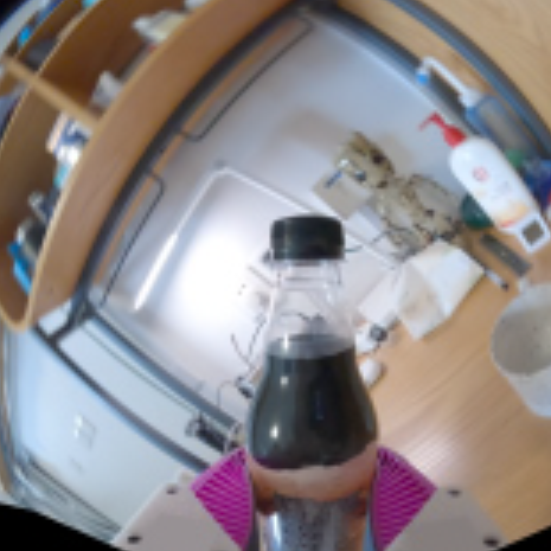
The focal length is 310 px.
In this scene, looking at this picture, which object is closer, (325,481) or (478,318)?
(325,481)

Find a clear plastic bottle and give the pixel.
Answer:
[307,403]

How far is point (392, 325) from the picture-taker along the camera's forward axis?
0.47 meters

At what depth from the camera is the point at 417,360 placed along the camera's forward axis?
14.15 inches

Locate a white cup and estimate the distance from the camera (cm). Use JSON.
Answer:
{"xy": [545, 353], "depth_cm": 18.4}

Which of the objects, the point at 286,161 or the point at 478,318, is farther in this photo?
the point at 286,161

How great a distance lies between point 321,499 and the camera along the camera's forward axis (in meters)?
0.09

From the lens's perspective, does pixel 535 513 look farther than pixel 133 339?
No

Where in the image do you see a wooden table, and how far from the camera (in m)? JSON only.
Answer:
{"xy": [481, 421], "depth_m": 0.211}

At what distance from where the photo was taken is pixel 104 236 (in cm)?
52.5

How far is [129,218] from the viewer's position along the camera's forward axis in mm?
588

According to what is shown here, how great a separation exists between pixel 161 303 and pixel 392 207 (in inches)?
20.46

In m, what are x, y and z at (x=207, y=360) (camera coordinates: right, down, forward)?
(-0.161, 0.194, 0.695)

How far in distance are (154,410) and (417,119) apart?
962 millimetres

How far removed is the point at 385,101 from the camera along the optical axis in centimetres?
51.8

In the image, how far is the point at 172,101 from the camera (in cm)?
42.6

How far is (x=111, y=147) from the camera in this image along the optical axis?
38.4 cm

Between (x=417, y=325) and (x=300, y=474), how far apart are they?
0.34 meters

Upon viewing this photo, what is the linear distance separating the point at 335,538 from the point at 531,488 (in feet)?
0.55

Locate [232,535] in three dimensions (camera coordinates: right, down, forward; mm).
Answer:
(-15, 71, 63)
